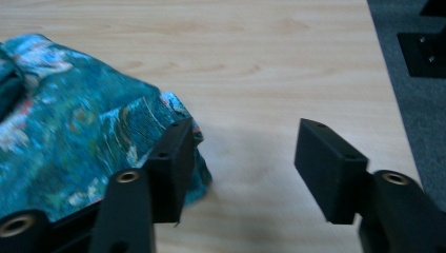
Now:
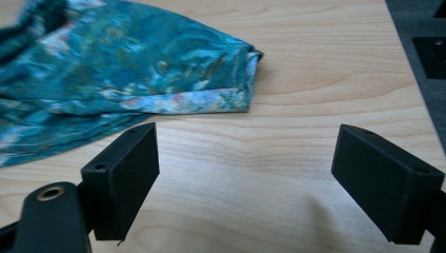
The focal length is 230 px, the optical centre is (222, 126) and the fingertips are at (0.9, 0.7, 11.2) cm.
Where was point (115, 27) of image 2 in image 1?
[83, 109]
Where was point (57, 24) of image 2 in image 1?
[8, 108]
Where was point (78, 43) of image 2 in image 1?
[38, 131]
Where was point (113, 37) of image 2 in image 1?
[81, 122]
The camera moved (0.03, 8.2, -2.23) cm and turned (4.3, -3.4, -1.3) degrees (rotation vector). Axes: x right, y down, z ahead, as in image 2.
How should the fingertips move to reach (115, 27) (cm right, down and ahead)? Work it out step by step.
In image 1: (83, 109)
Lens distortion: small
Without the rotation = (83, 109) rotated by (-4.3, 3.4, 1.3) degrees = (102, 124)
Disparity in y = 124 - 27 = 97 px
Pixels from centre = 124 - 126 = -2 px
Depth = (focal length × move down - pixels from centre × move ahead) / disparity = (230 × 8.2 - (-2) × (-2.23)) / 97 = (1886 - 4.46) / 97 = 1881.54 / 97 = 19.4 cm
Right of the camera = (x - centre x) × depth / focal length = (115 - 222) × 19.4 / 230 = -9.0 cm
Down from the camera = (y - centre y) × depth / focal length = (27 - 126) × 19.4 / 230 = -8.4 cm
Offset = (right, down, depth) - fingertips = (-9.0, -8.4, 19.4) - (0.9, 0.7, 11.2) = (-9.9, -9.1, 8.2) cm
Between the fingers? no
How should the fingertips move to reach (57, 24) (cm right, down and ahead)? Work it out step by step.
In image 1: (8, 108)
Lens distortion: small
Without the rotation = (8, 108) rotated by (-4.3, 3.4, 1.3) degrees = (33, 121)
Disparity in y = 121 - 24 = 97 px
Pixels from centre = 121 - 126 = -5 px
Depth = (focal length × move down - pixels from centre × move ahead) / disparity = (230 × 8.2 - (-5) × (-2.23)) / 97 = (1886 - 11.15) / 97 = 1874.85 / 97 = 19.3 cm
Right of the camera ≈ -14.0 cm
Down from the camera ≈ -8.7 cm
Offset = (right, down, depth) - fingertips = (-14.0, -8.7, 19.3) - (0.9, 0.7, 11.2) = (-14.9, -9.4, 8.1) cm
Between the fingers? no
